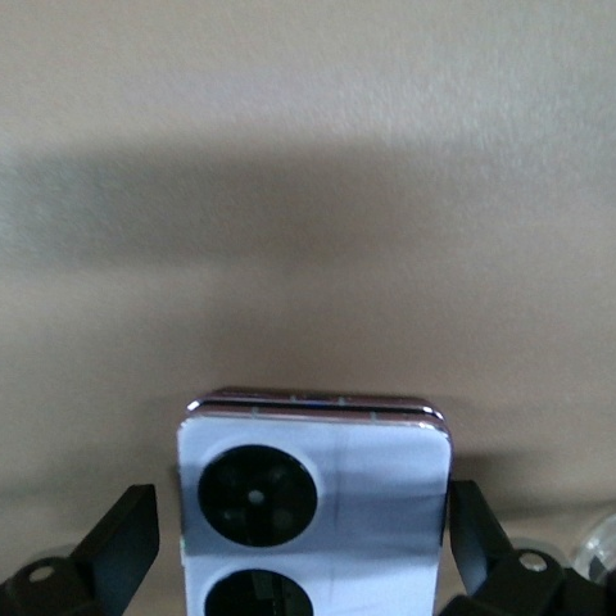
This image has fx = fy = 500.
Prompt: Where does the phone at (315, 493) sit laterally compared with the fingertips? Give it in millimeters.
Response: 5 mm right, more or less.

